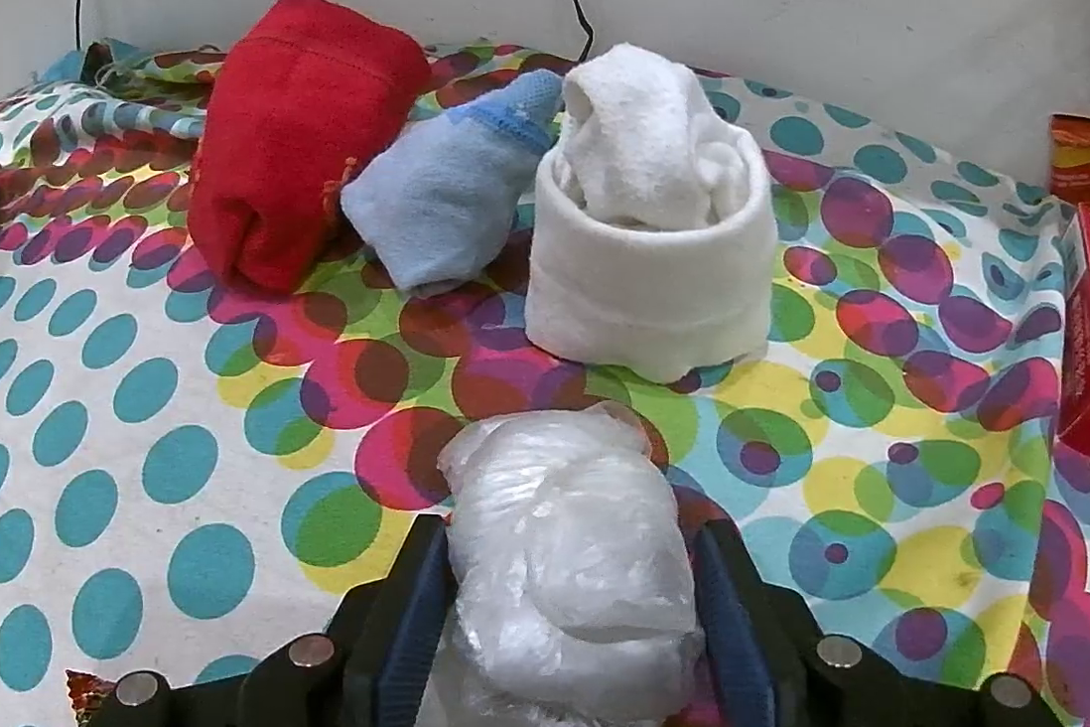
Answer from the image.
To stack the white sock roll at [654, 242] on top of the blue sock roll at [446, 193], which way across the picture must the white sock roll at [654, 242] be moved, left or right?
Left

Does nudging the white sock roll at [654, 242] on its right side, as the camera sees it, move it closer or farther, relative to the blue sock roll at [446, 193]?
Closer

